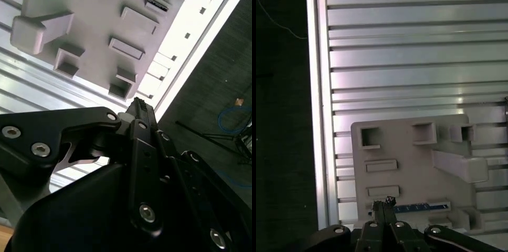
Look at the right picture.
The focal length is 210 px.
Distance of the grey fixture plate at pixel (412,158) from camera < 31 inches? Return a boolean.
True

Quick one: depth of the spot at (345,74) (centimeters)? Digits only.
38.3

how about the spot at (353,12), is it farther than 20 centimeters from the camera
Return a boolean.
True

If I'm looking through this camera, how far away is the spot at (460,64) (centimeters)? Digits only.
40.1

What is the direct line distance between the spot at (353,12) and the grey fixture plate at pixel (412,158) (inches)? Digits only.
11.5

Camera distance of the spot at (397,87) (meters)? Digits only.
0.389

